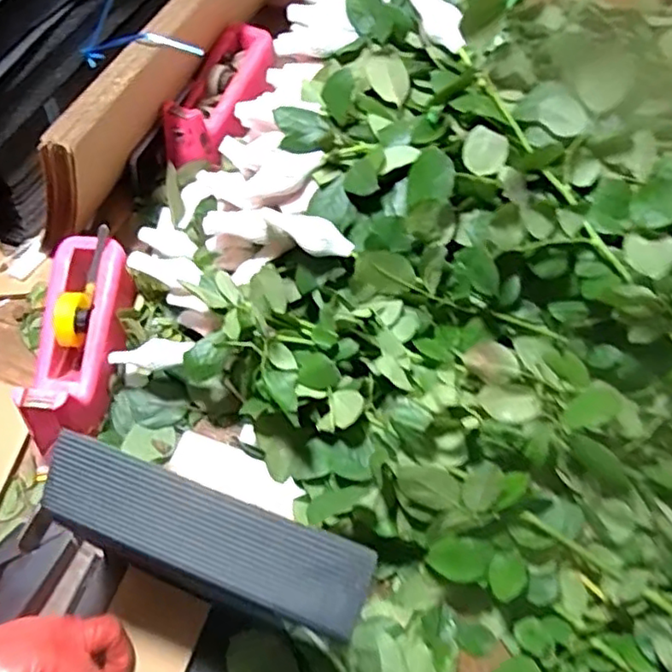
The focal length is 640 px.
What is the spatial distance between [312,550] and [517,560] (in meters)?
0.211

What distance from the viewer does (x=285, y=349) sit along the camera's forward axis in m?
0.580

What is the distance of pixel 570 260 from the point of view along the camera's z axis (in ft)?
1.883

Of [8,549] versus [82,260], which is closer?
[8,549]

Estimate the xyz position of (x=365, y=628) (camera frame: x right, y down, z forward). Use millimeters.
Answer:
(22, 238, 556)

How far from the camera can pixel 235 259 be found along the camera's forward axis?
0.694 m

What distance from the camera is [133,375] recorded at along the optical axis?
2.094 feet

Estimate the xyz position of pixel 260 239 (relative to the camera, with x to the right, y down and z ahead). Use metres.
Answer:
(-0.075, -0.095, 0.618)

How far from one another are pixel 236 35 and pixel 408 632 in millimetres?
680

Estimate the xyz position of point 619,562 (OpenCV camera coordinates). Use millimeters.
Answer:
(210, 167, 524)

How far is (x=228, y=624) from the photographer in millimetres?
527

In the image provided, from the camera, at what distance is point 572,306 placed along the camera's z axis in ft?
1.920

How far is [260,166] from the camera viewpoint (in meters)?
0.601

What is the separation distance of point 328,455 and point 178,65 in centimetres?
44.9

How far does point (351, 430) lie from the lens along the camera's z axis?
1.840ft

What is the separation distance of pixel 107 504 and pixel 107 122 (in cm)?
38.0

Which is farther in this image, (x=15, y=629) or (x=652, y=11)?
(x=652, y=11)

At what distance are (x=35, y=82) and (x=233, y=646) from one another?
57.7 centimetres

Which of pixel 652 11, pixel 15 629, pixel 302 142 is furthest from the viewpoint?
pixel 652 11

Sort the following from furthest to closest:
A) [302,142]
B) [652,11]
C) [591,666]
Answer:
1. [652,11]
2. [302,142]
3. [591,666]

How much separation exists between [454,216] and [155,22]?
1.237 ft

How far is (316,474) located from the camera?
579 millimetres
